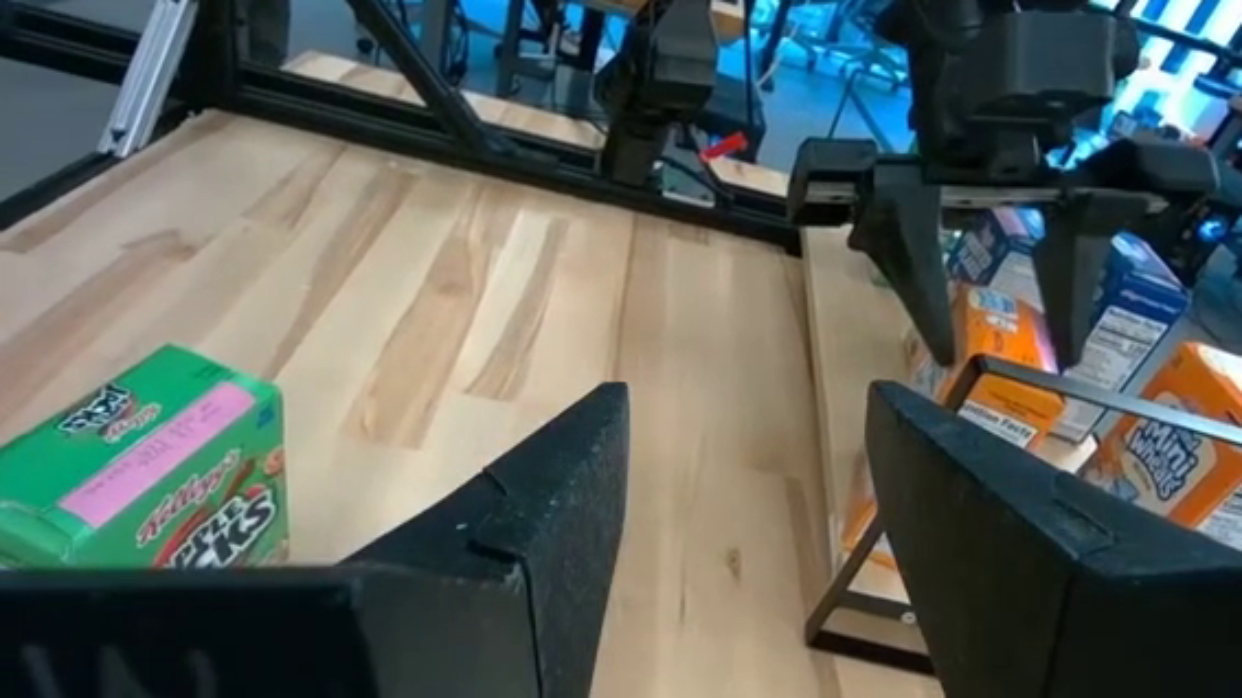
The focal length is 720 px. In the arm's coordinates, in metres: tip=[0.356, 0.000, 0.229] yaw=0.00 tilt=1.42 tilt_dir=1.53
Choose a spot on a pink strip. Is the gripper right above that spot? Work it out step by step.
Pink strip: at (154, 457)
Spot straight below the gripper: below the image
Gap right in the image ~ -0.137 m
Gap up in the image ~ 0.063 m
Image right, in the arm's axes = (cos(yaw), sin(yaw)) = (cos(0.00), sin(0.00)) = (1.000, 0.000)
Image up, in the arm's axes = (-sin(yaw), cos(yaw)) = (0.000, 1.000)
Move = gap right * image right + gap up * image up = -0.137 * (1.000, 0.000) + 0.063 * (0.000, 1.000) = (-0.137, 0.063) m
Goal = tip + move = (0.356, 0.000) + (-0.137, 0.063) = (0.219, 0.063) m
Distance to move = sqrt((-0.137)**2 + 0.063**2) = 0.151 m
Lined up (within 0.02 m)? 0.151 >= 0.02, so no
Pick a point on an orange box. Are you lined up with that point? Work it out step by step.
Orange box: at (1232, 490)
Spot straight below the gripper: below the image
Gap right in the image ~ 0.254 m
Gap up in the image ~ 0.143 m
Image right, in the arm's axes = (cos(yaw), sin(yaw)) = (cos(0.00), sin(0.00)) = (1.000, 0.000)
Image up, in the arm's axes = (-sin(yaw), cos(yaw)) = (0.000, 1.000)
Move = gap right * image right + gap up * image up = 0.254 * (1.000, 0.000) + 0.143 * (0.000, 1.000) = (0.254, 0.143) m
Goal = tip + move = (0.356, 0.000) + (0.254, 0.143) = (0.610, 0.143) m
Distance to move = sqrt(0.254**2 + 0.143**2) = 0.291 m
Lined up (within 0.02 m)? 0.291 >= 0.02, so no
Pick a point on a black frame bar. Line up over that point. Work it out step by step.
Black frame bar: at (841, 598)
Spot straight below the gripper: below the image
Gap right in the image ~ 0.109 m
Gap up in the image ~ 0.133 m
Image right, in the arm's axes = (cos(yaw), sin(yaw)) = (cos(0.00), sin(0.00)) = (1.000, 0.000)
Image up, in the arm's axes = (-sin(yaw), cos(yaw)) = (0.000, 1.000)
Move = gap right * image right + gap up * image up = 0.109 * (1.000, 0.000) + 0.133 * (0.000, 1.000) = (0.109, 0.133) m
Goal = tip + move = (0.356, 0.000) + (0.109, 0.133) = (0.465, 0.133) m
Distance to move = sqrt(0.109**2 + 0.133**2) = 0.172 m
Lined up to begin with (within 0.02 m)? 0.172 >= 0.02, so no
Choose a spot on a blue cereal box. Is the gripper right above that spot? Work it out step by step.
Blue cereal box: at (1144, 301)
Spot straight below the gripper: below the image
Gap right in the image ~ 0.273 m
Gap up in the image ~ 0.274 m
Image right, in the arm's axes = (cos(yaw), sin(yaw)) = (cos(0.00), sin(0.00)) = (1.000, 0.000)
Image up, in the arm's axes = (-sin(yaw), cos(yaw)) = (0.000, 1.000)
Move = gap right * image right + gap up * image up = 0.273 * (1.000, 0.000) + 0.274 * (0.000, 1.000) = (0.273, 0.274) m
Goal = tip + move = (0.356, 0.000) + (0.273, 0.274) = (0.629, 0.274) m
Distance to move = sqrt(0.273**2 + 0.274**2) = 0.387 m
Lined up (within 0.02 m)? 0.387 >= 0.02, so no
